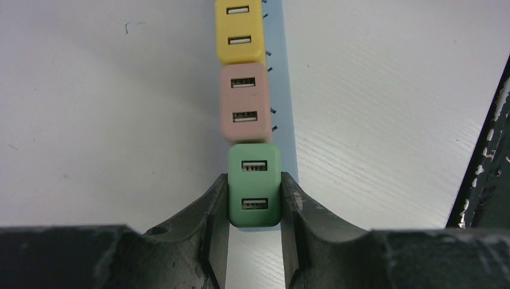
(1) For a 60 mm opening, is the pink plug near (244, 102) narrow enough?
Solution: yes
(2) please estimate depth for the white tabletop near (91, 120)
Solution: approx. 196 mm
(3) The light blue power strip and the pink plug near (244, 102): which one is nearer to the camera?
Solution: the pink plug
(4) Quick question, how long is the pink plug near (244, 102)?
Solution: approx. 40 mm
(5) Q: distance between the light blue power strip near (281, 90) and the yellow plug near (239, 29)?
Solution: approx. 52 mm
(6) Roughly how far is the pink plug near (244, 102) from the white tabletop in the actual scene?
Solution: approx. 137 mm
